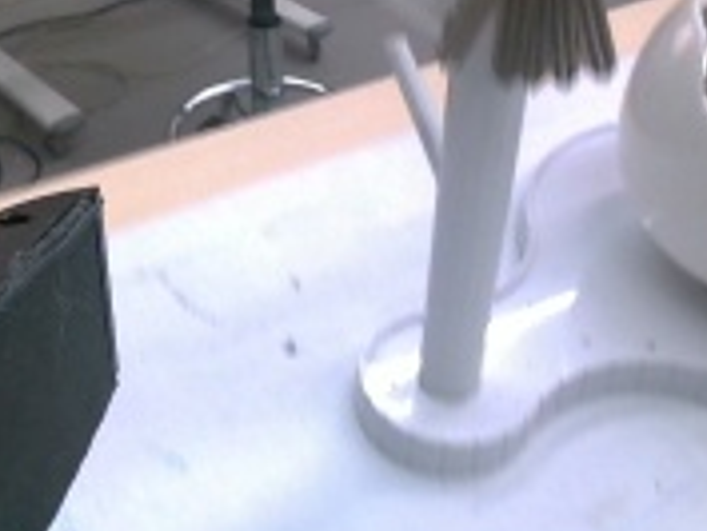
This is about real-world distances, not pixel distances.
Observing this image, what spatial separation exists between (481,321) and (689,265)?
8.9 cm

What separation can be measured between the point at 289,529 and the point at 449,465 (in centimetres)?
5.2

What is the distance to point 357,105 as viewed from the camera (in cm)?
45.0

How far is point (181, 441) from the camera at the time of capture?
27.7cm

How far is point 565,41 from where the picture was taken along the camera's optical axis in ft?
0.60

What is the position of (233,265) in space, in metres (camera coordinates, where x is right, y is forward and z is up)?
(-0.047, 0.342, 0.000)

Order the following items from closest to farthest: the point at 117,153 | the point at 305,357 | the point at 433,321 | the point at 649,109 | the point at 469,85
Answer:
1. the point at 469,85
2. the point at 433,321
3. the point at 649,109
4. the point at 305,357
5. the point at 117,153

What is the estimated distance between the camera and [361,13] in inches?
76.02

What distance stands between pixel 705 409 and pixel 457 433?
0.09 metres

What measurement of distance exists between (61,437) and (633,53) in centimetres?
47.5

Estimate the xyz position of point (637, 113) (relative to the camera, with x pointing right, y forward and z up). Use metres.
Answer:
(0.096, 0.291, 0.051)

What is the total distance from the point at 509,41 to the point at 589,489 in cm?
14.8

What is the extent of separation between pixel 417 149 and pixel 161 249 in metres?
0.13

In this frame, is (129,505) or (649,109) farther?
(649,109)

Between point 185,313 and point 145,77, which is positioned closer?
point 185,313

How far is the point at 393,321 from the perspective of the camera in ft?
0.98

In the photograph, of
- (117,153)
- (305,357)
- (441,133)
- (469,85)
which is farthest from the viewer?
(117,153)

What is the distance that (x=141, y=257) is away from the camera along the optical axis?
34.3 centimetres

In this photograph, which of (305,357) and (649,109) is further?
(305,357)

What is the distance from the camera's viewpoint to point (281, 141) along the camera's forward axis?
0.42 m

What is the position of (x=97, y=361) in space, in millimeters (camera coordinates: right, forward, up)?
(-28, 96, -11)

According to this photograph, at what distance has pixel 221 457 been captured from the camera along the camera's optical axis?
0.893 ft

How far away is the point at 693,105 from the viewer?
0.867 feet
